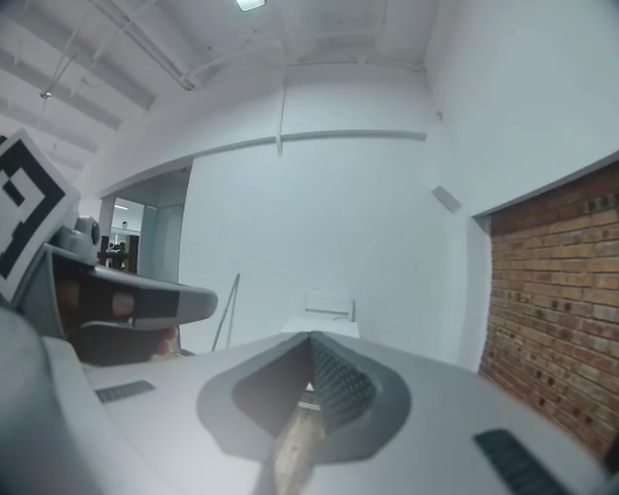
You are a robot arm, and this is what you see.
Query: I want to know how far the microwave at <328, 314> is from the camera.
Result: About 1.18 m from the camera.
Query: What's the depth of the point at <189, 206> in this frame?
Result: Estimated at 1.51 m.
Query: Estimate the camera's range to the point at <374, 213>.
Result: 1.20 m, roughly.
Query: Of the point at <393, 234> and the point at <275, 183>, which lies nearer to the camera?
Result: The point at <393, 234> is closest.
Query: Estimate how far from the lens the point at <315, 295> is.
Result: Estimated at 1.21 m.
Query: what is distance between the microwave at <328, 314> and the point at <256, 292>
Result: Looks like 0.57 m.
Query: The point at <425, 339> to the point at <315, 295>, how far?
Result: Approximately 0.87 m.
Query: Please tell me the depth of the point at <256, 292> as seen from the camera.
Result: About 1.31 m.
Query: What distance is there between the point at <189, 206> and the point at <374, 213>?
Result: Close to 1.66 m.
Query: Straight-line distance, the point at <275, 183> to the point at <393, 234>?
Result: About 0.98 m apart.
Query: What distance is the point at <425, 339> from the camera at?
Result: Its depth is about 1.06 m.
